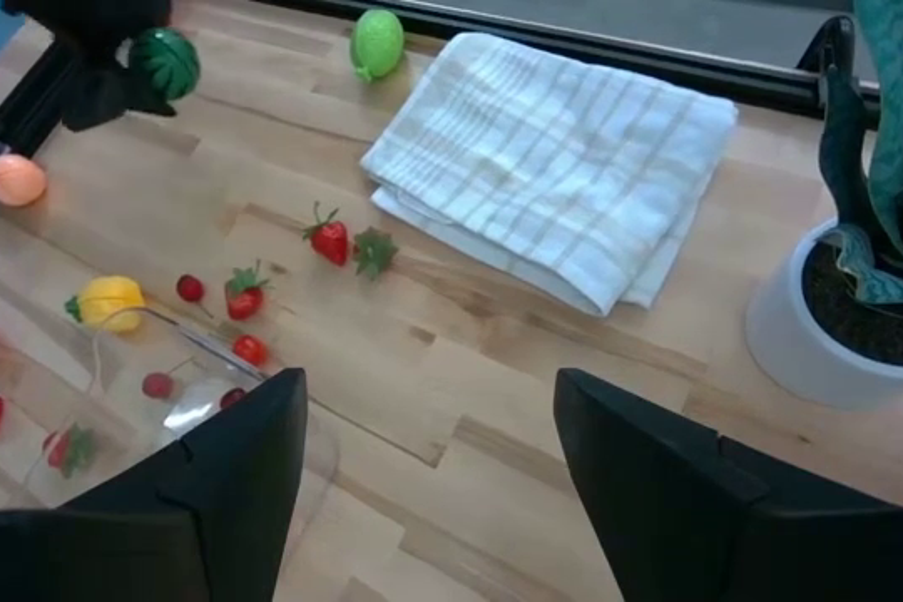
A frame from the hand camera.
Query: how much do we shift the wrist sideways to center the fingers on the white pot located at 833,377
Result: 0.236 m to the right.
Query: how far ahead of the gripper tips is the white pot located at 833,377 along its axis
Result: About 0.169 m.
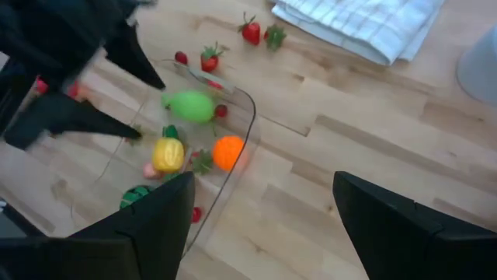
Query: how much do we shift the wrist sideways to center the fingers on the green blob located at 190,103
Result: 0.092 m to the left.
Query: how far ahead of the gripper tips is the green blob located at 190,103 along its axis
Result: About 0.260 m.
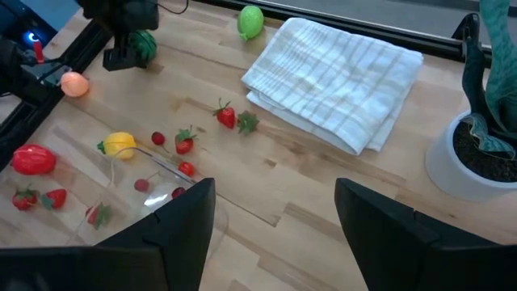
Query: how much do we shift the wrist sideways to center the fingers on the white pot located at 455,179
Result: 0.226 m to the right.
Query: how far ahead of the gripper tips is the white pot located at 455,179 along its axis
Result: About 0.178 m.
